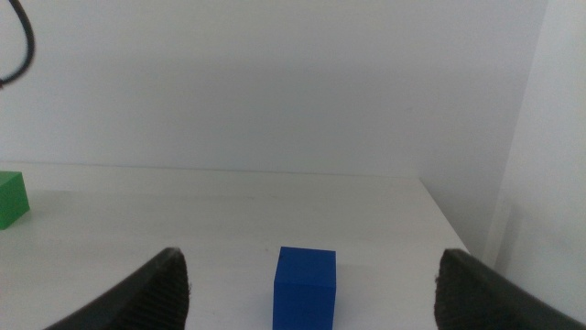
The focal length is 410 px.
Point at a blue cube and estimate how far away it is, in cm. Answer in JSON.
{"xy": [304, 298], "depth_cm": 32.8}
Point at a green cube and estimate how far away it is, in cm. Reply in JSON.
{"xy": [15, 207], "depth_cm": 49.4}
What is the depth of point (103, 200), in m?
0.556
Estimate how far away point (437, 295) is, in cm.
11.9
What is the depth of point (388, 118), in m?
0.630
